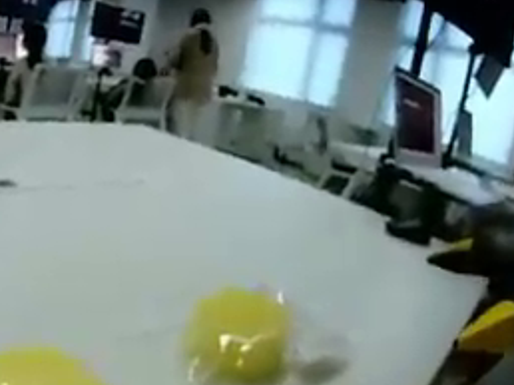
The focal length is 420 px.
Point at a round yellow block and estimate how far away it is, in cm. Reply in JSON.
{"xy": [236, 340], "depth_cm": 27.9}
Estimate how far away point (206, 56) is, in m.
3.63
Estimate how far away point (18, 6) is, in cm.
281.4
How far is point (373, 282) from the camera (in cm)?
51.4
